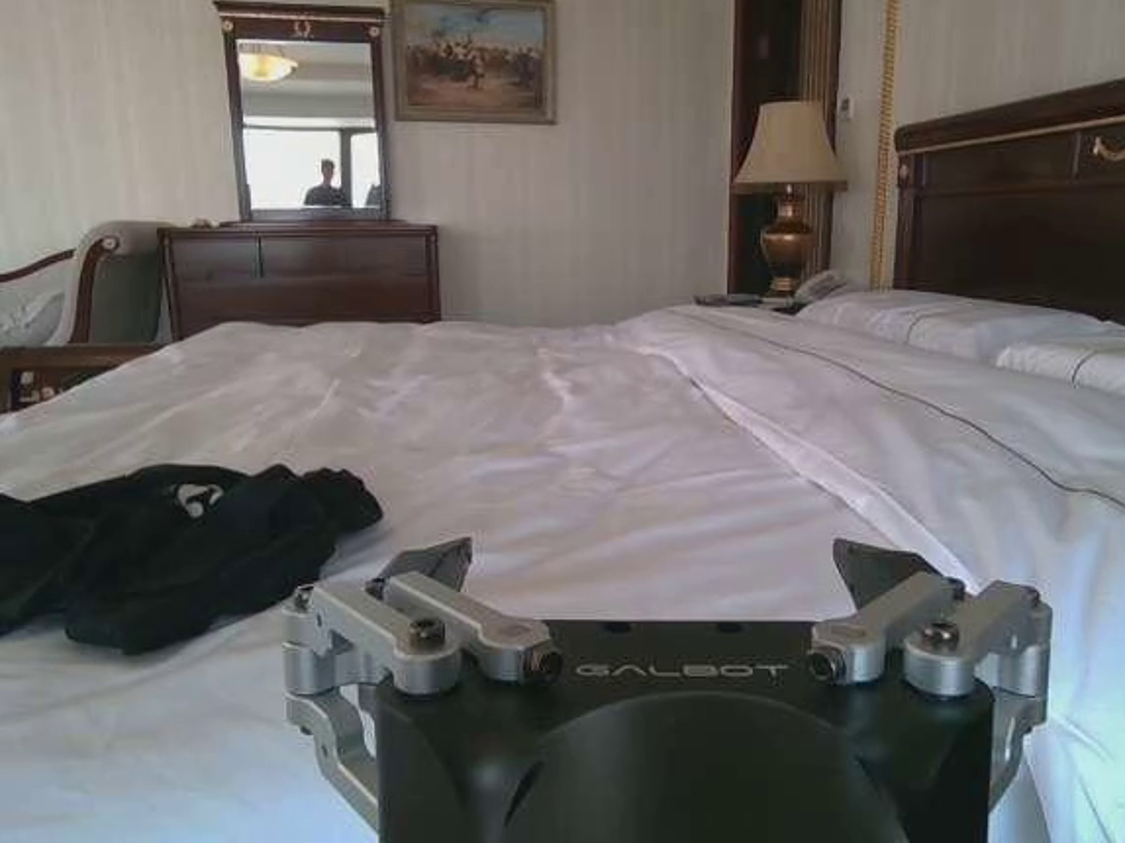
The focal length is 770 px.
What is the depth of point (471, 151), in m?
3.722
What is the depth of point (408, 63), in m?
3.582
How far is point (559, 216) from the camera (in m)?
3.866
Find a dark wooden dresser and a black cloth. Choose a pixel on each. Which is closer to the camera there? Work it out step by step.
Dark wooden dresser: at (263, 273), depth: about 321.4 cm
Black cloth: at (149, 553), depth: about 59.8 cm
Depths: 59.8 < 321.4
Closer to the camera: black cloth
